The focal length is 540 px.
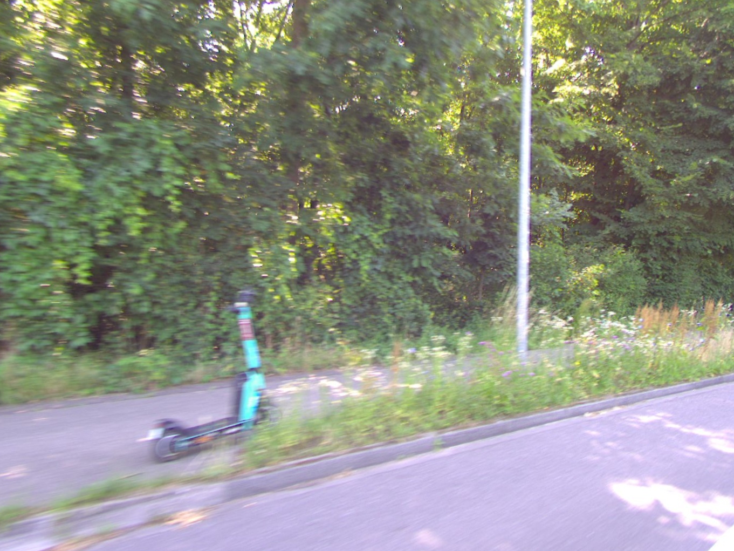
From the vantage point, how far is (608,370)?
275 inches

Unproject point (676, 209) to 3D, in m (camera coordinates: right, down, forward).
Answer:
(9.13, -1.88, 16.34)

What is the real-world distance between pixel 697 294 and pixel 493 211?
10603 millimetres

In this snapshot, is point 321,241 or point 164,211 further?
point 321,241

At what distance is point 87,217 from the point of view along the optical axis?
6611 mm

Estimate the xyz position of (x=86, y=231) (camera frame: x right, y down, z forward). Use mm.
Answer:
(-3601, -546, 6711)

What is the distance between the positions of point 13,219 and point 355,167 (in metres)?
5.81

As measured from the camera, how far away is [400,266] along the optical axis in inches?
414

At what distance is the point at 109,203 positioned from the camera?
21.7 feet

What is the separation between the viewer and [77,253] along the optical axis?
6749 millimetres

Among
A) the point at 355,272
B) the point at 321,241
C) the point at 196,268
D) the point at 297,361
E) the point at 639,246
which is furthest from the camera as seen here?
the point at 639,246

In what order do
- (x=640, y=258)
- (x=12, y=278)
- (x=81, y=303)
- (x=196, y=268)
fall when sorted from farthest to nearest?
1. (x=640, y=258)
2. (x=196, y=268)
3. (x=81, y=303)
4. (x=12, y=278)

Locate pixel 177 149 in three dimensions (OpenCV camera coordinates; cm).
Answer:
(-268, -172, 747)

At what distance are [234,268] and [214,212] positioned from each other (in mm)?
917

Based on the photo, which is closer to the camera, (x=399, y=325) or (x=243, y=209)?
(x=243, y=209)

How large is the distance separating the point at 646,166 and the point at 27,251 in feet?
53.4

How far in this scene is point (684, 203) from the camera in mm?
16649

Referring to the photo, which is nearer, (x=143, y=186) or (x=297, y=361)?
(x=143, y=186)

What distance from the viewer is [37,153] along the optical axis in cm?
641

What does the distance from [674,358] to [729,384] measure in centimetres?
83

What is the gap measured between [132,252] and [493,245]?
8.31 meters

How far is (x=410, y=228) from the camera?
1029 cm

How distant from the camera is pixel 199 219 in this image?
822 cm
